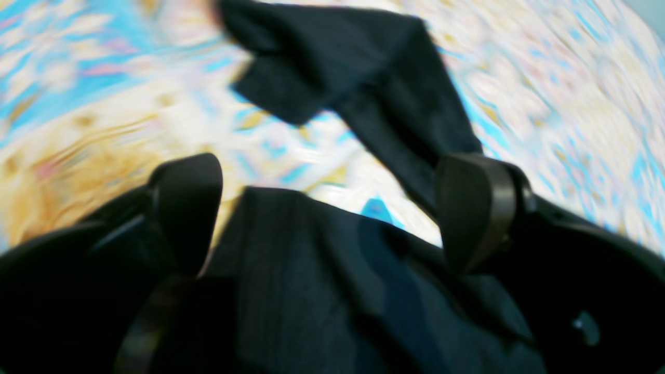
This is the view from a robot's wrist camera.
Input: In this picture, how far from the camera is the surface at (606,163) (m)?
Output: 0.265 m.
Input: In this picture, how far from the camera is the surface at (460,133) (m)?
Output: 0.215 m.
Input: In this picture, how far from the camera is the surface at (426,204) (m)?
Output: 0.181 m.
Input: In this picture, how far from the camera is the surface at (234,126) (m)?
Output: 0.161 m.
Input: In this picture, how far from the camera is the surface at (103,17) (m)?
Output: 0.160 m.
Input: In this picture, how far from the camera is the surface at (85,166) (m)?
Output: 0.132 m.
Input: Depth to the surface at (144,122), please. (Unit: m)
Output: 0.147 m.
